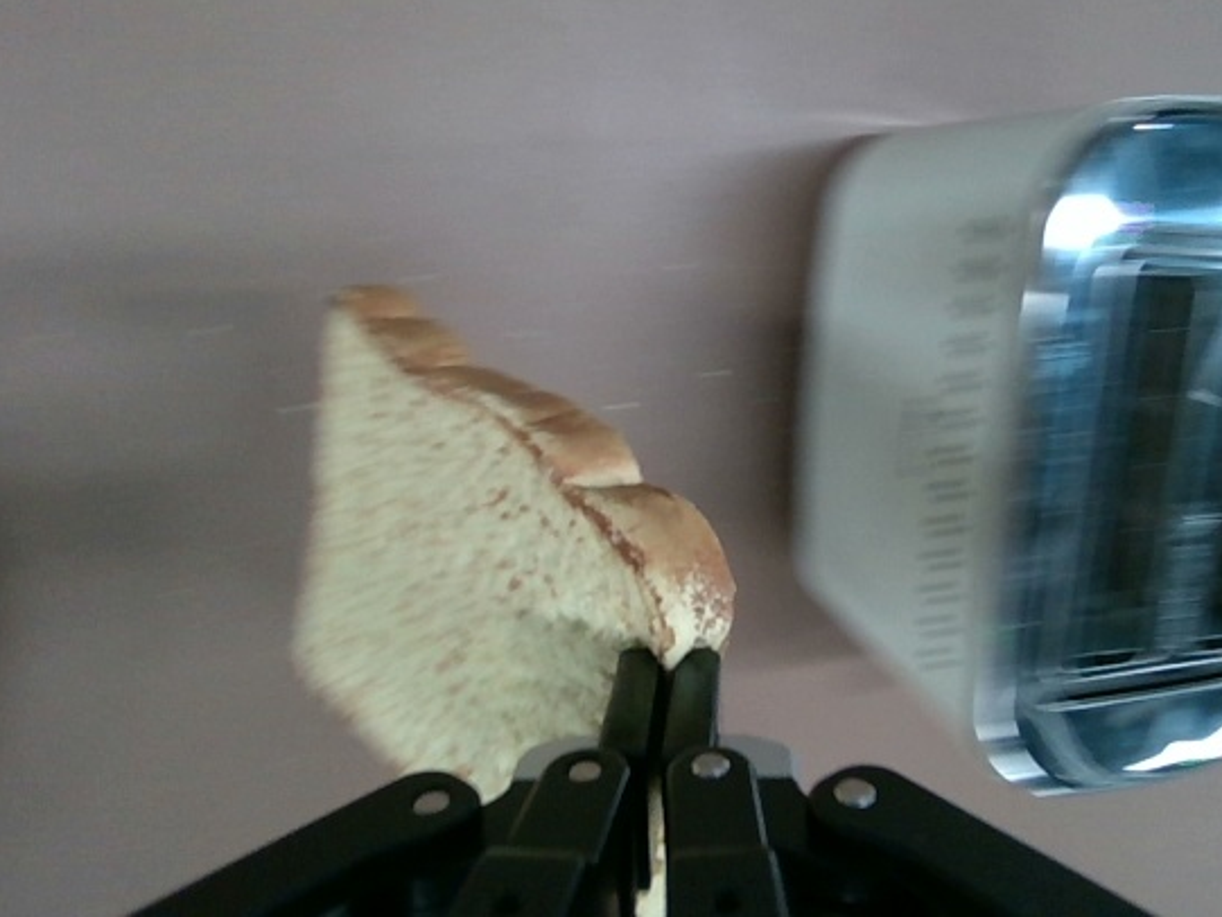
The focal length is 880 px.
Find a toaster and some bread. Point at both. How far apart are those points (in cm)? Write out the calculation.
Toaster: pixel (1085, 425), depth ≈ 28.2 cm
Bread: pixel (498, 549), depth ≈ 17.1 cm
Offset across the image ≈ 16.2 cm
Depth offset = 28.2 − 17.1 = 11.1 cm
Distance = √(offset across the image² + depth offset²) = √(16.2² + 11.1²) = 19.6 cm
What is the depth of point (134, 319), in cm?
34.4
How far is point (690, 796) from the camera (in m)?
0.111
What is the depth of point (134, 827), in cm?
37.9
